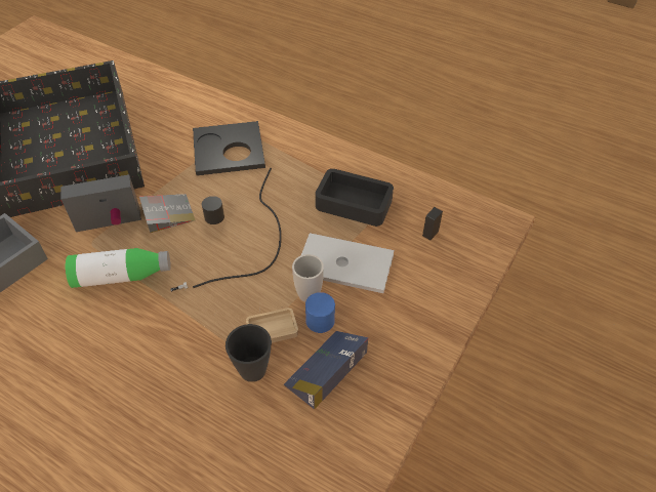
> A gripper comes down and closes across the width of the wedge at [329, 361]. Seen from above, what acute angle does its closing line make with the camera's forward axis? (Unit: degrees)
about 50 degrees
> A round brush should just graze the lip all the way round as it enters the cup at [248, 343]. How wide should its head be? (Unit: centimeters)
about 5.4 centimetres
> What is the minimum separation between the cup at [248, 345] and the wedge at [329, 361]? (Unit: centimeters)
about 2.9 centimetres
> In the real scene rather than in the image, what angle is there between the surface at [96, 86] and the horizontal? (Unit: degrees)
about 90 degrees
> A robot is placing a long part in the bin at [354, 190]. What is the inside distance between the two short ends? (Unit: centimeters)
about 10.3 centimetres
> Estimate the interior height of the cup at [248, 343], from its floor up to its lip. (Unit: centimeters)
about 6.2 centimetres
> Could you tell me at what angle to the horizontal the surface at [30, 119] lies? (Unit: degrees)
about 0 degrees
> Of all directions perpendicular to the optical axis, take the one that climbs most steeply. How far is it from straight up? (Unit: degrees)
about 50 degrees
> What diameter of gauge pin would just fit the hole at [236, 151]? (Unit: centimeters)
about 5.1 centimetres
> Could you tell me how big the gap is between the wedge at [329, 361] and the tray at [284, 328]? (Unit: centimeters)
about 3.7 centimetres
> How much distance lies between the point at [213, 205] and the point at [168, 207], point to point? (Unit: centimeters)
about 8.5 centimetres
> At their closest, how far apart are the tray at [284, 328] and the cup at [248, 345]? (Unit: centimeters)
about 1.6 centimetres
